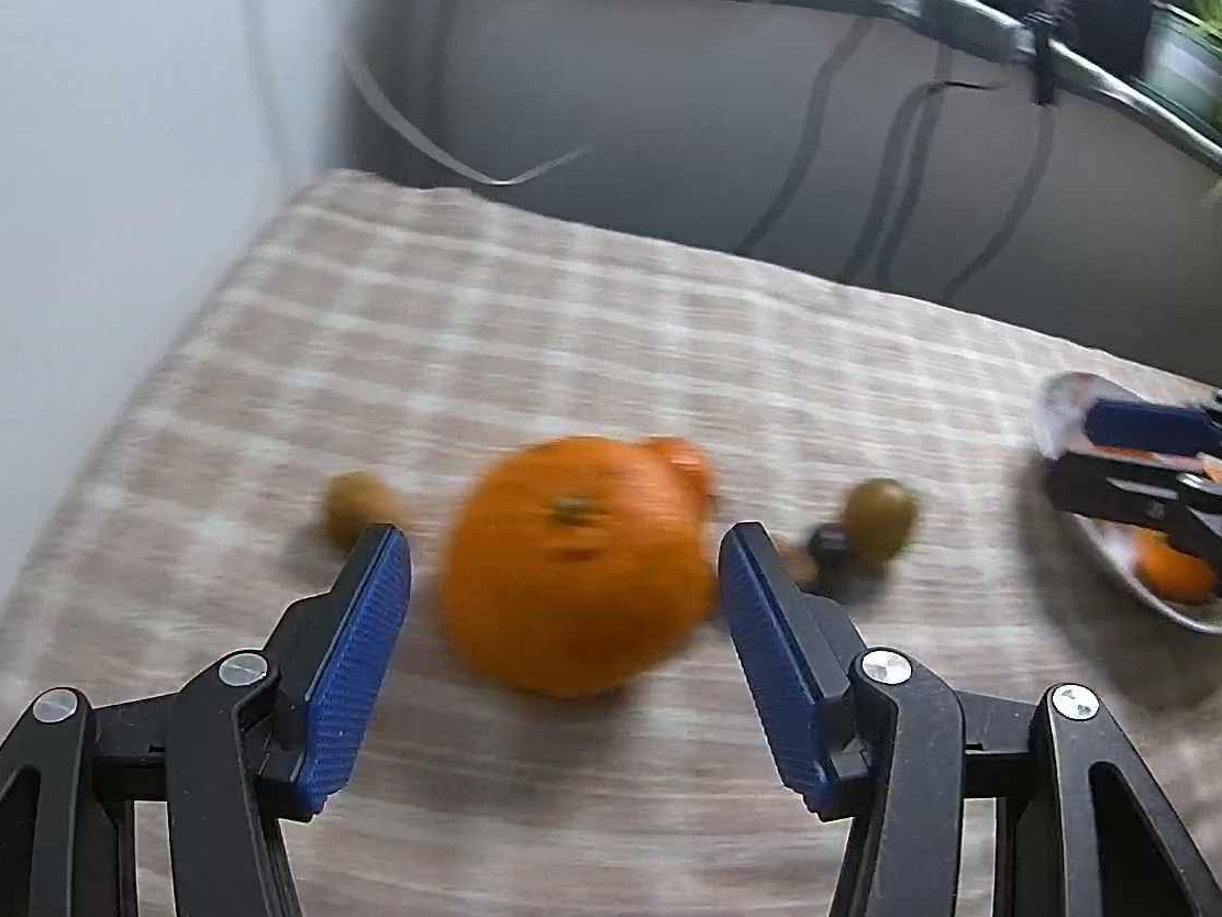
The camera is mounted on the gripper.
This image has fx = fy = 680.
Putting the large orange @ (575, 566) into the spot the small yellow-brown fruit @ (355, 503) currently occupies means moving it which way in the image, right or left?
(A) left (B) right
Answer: (A)
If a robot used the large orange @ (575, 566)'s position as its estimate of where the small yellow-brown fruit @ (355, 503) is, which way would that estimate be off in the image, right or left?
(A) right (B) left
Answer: (A)
